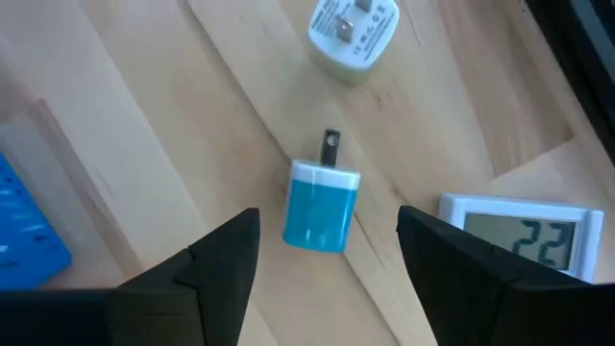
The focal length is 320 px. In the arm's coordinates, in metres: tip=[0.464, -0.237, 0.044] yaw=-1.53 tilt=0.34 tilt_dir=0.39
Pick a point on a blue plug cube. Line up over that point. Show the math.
Blue plug cube: pixel (322, 204)
Where the gripper would land: (337, 213)
Gap right in the picture ≈ -0.006 m
Gap up in the picture ≈ 0.003 m
Picture right, in the arm's axes = (cos(yaw), sin(yaw)) = (cos(-1.53), sin(-1.53)) = (0.041, -0.999)
Picture up, in the arm's axes = (-sin(yaw), cos(yaw)) = (0.999, 0.041)
Move = gap right × picture right + gap up × picture up = -0.006 × (0.041, -0.999) + 0.003 × (0.999, 0.041) = (0.003, 0.006) m
New position = tip + move = (0.464, -0.237) + (0.003, 0.006) = (0.467, -0.231) m
Distance to move = √(0.003² + 0.006²) = 0.007 m
Lined up already (within 0.02 m)? 0.007 < 0.02, so yes
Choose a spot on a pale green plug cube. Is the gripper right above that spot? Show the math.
Pale green plug cube: pixel (355, 35)
Where the gripper would land: (337, 213)
Gap right in the picture ≈ 0.007 m
Gap up in the picture ≈ 0.068 m
Picture right, in the arm's axes = (cos(yaw), sin(yaw)) = (cos(-1.53), sin(-1.53)) = (0.041, -0.999)
Picture up, in the arm's axes = (-sin(yaw), cos(yaw)) = (0.999, 0.041)
Move = gap right × picture right + gap up × picture up = 0.007 × (0.041, -0.999) + 0.068 × (0.999, 0.041) = (0.068, -0.004) m
New position = tip + move = (0.464, -0.237) + (0.068, -0.004) = (0.532, -0.241) m
Distance to move = √(0.068² + (-0.004)²) = 0.068 m
Lined up (within 0.02 m)? 0.068 ≥ 0.02, so no
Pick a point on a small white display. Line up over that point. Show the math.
Small white display: pixel (525, 235)
Where the gripper would land: (337, 213)
Gap right in the picture ≈ 0.084 m
Gap up in the picture ≈ -0.012 m
Picture right, in the arm's axes = (cos(yaw), sin(yaw)) = (cos(-1.53), sin(-1.53)) = (0.041, -0.999)
Picture up, in the arm's axes = (-sin(yaw), cos(yaw)) = (0.999, 0.041)
Move = gap right × picture right + gap up × picture up = 0.084 × (0.041, -0.999) + (-0.012) × (0.999, 0.041) = (-0.009, -0.084) m
New position = tip + move = (0.464, -0.237) + (-0.009, -0.084) = (0.455, -0.321) m
Distance to move = √((-0.009)² + (-0.084)²) = 0.084 m
Lined up already (within 0.02 m)? 0.084 ≥ 0.02, so no
